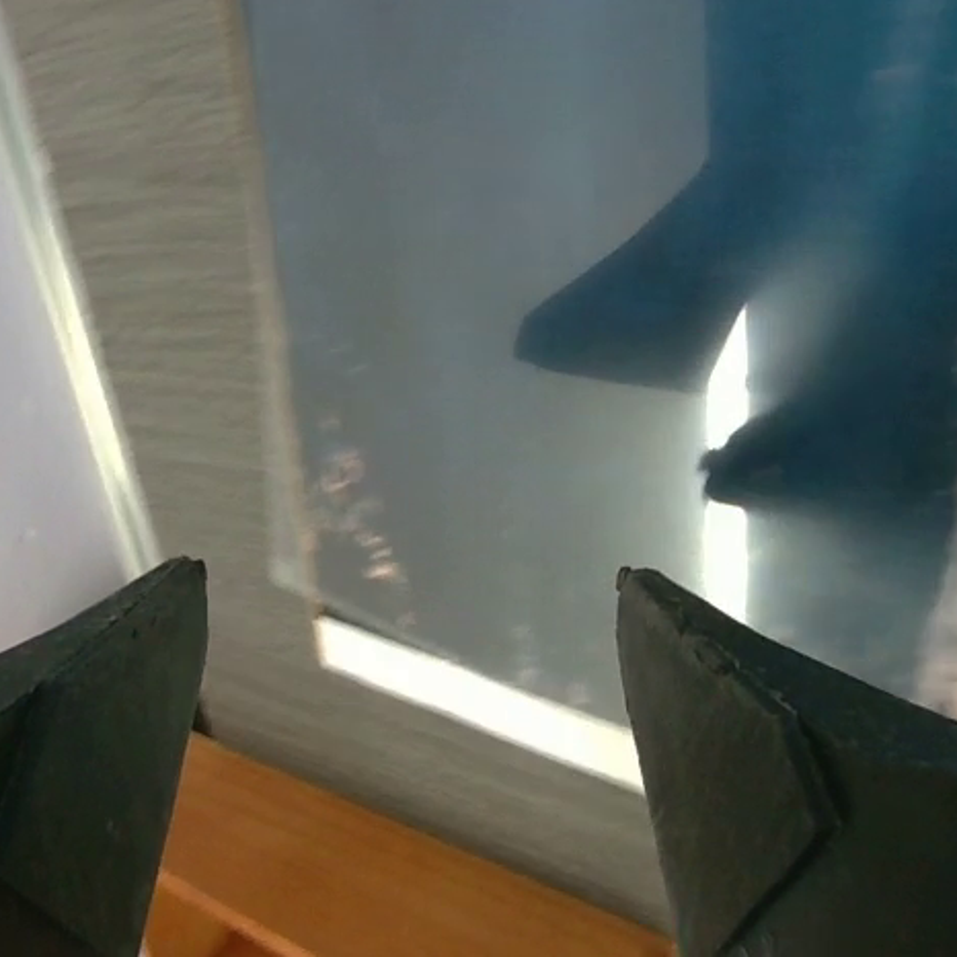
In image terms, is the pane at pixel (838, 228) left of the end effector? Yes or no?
No.
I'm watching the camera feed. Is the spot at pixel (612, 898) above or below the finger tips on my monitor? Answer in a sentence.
The spot at pixel (612, 898) appears below the finger tips in the image.
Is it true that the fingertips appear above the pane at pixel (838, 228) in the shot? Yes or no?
No.
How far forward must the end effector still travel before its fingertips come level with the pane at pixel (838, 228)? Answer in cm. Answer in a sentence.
The gripper's remaining advance to be level with the pane at pixel (838, 228) is 2.8 cm.
